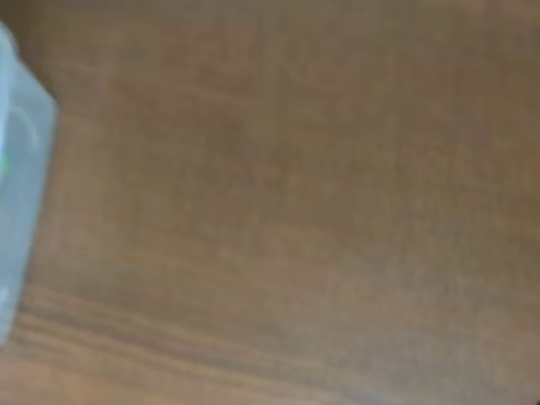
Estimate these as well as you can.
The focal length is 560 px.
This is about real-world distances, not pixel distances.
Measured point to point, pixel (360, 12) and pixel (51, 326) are 11 in apart.
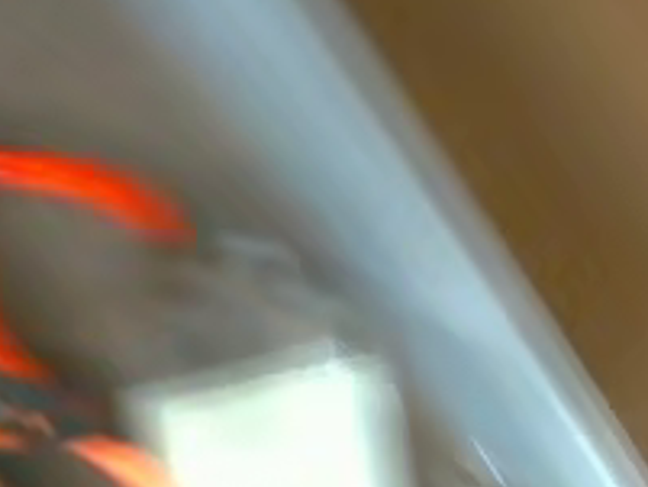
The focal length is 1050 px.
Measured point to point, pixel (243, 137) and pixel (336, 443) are 4 in apart.
